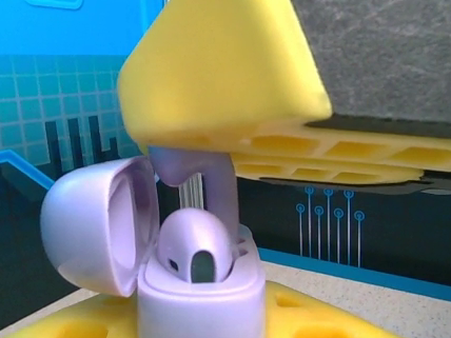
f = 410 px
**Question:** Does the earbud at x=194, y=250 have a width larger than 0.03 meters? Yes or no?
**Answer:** No

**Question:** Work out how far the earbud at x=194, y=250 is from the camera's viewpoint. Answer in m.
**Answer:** 0.059 meters

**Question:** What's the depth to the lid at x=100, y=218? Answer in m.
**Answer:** 0.062 meters

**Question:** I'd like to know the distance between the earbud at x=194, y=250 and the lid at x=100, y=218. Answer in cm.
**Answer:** 1.5 centimeters

